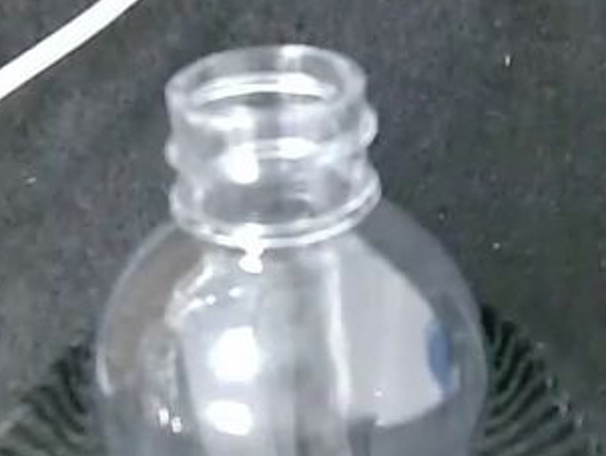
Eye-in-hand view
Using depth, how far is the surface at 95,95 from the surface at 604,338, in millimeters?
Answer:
It comes to 95 millimeters.
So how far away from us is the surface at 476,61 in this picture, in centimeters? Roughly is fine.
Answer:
15 centimeters from the camera.
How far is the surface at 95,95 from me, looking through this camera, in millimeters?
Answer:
It's 151 millimeters away.
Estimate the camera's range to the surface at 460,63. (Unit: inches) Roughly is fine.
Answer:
The surface at 460,63 sits about 6 inches away.
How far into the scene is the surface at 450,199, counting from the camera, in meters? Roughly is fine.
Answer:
About 0.15 meters.
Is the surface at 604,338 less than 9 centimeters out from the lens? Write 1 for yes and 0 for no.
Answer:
0
